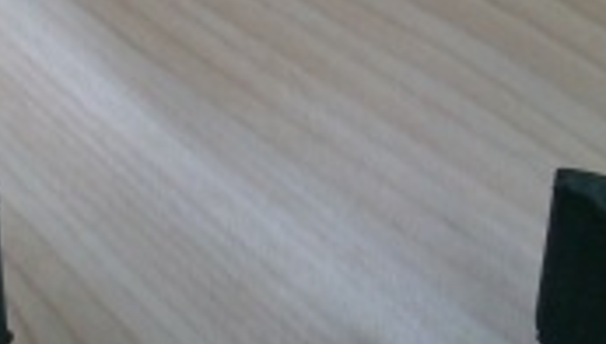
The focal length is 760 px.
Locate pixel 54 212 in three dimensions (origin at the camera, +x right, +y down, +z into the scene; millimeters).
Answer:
(-41, 7, 121)

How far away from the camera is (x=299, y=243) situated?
129 mm

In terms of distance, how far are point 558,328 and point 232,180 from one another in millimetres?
57

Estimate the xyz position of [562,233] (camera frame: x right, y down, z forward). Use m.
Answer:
(0.031, 0.007, 0.096)

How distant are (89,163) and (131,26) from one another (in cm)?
3.0

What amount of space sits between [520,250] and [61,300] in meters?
0.079

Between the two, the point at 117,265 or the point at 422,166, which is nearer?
the point at 117,265

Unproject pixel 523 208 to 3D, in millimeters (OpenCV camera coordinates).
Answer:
(39, 7, 143)

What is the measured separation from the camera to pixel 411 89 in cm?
15.0

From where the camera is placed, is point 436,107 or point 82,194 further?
point 436,107

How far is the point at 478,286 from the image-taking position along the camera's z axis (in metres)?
0.133

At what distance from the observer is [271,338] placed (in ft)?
0.393

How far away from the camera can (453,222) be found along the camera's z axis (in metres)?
0.138

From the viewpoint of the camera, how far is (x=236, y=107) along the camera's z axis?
13.9 cm

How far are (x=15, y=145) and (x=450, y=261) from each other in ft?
0.251

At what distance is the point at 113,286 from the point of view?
117 mm

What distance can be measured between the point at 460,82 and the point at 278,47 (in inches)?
1.43

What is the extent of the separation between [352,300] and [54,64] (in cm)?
6.7

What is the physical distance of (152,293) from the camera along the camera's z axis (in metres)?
0.118

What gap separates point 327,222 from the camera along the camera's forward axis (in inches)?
5.19
